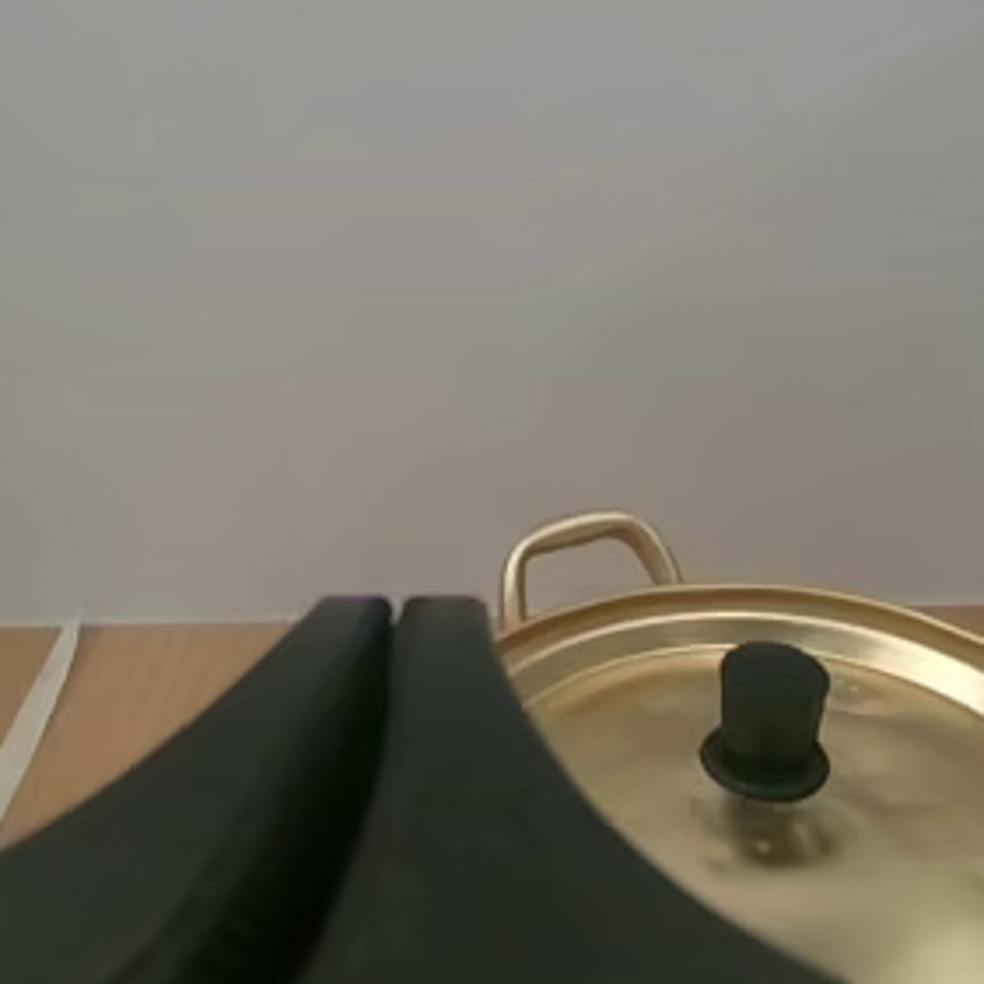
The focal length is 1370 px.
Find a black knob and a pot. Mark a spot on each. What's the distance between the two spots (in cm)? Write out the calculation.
Black knob: pixel (768, 758), depth ≈ 29.1 cm
Pot: pixel (877, 786), depth ≈ 29.6 cm
Difference across the image ≈ 2.6 cm
Depth difference = 29.6 - 29.1 = 0.5 cm
Distance = √(difference across the image² + depth difference²) = √(2.6² + 0.5²) = 2.6 cm
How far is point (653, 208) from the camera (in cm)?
46.8
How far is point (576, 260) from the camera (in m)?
0.473
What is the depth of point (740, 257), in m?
0.474
